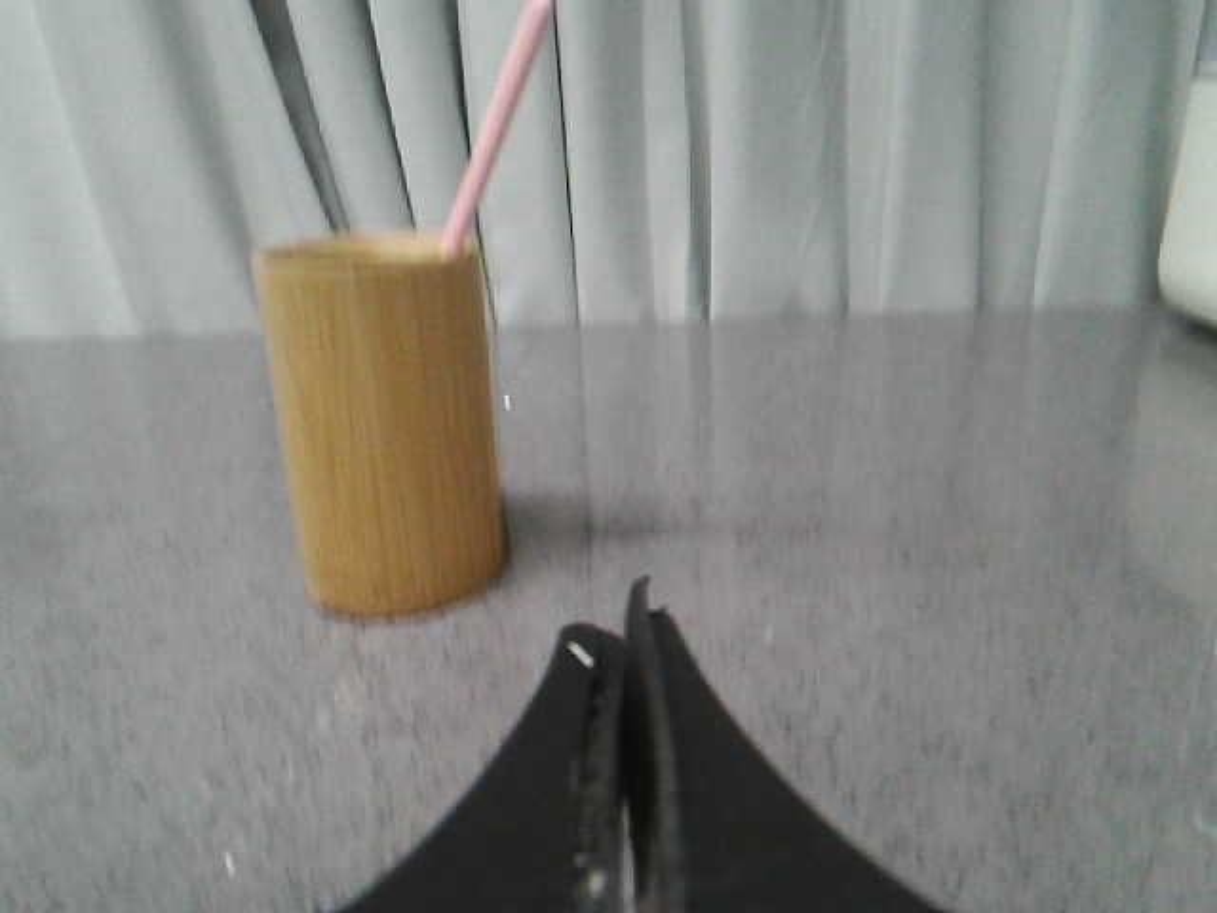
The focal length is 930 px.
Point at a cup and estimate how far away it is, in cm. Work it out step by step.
Pixel: (377, 350)
Opposite edges: (281, 436), (491, 406)
Apparent size = sqrt((491 - 281)^2 + (436 - 406)^2) = 212 px
Physical size ≈ 7.8 cm
Distance = focal length * physical size / apparent size = 930 * 7.8 / 212 = 34.2 cm
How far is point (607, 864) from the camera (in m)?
0.070
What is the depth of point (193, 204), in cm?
76.4
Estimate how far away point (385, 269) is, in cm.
31.6
